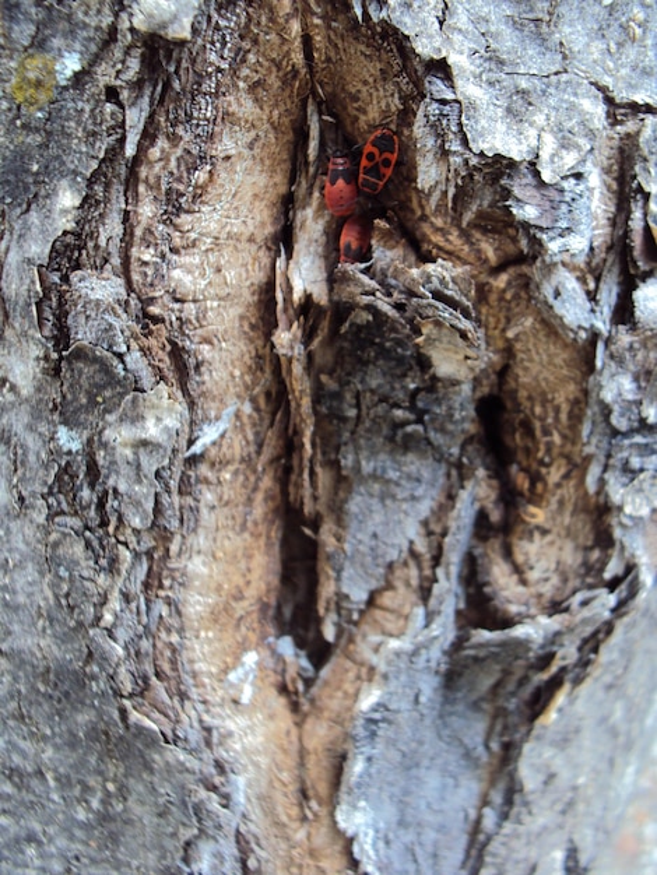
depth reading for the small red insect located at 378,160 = 130 millimeters
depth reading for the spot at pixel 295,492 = 153 millimeters
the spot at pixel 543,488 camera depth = 153 millimeters
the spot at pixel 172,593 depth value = 140 millimeters
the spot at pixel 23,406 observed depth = 131 millimeters
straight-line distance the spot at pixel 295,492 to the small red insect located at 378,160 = 56 millimeters
